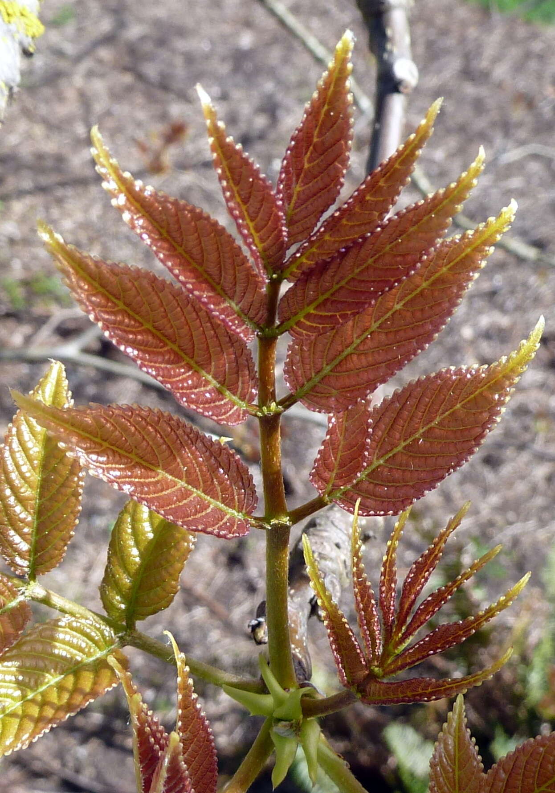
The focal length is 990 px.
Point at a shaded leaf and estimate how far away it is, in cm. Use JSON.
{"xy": [157, 463], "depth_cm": 24.2}
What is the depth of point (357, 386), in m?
0.249
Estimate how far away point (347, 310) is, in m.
0.240
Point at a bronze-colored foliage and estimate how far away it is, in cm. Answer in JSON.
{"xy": [394, 623], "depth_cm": 27.6}
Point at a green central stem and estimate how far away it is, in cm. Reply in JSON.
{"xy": [274, 507], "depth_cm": 26.8}
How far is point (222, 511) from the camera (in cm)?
25.9
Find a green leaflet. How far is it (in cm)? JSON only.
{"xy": [143, 564], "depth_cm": 31.0}
